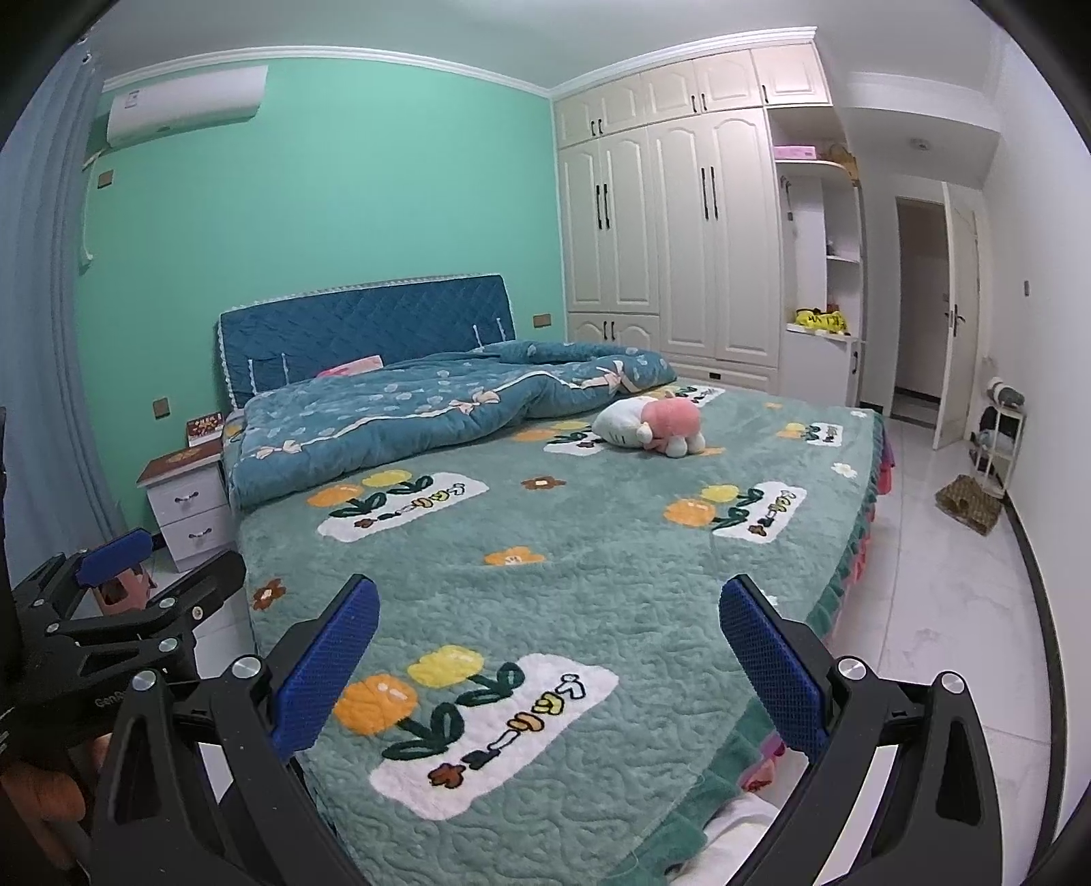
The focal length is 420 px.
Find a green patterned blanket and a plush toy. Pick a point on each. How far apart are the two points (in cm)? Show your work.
Green patterned blanket: at (547, 711), depth ≈ 33.7 cm
Plush toy: at (638, 422), depth ≈ 94.3 cm
Offset in the image plane ≈ 38.1 cm
Depth offset = 94.3 - 33.7 = 60.6 cm
Straight-line distance = √(offset in the image plane² + depth offset²) = √(38.1² + 60.6²) = 71.6 cm
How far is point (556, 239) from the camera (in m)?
2.757
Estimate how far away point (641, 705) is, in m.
0.327
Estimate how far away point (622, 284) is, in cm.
258.8
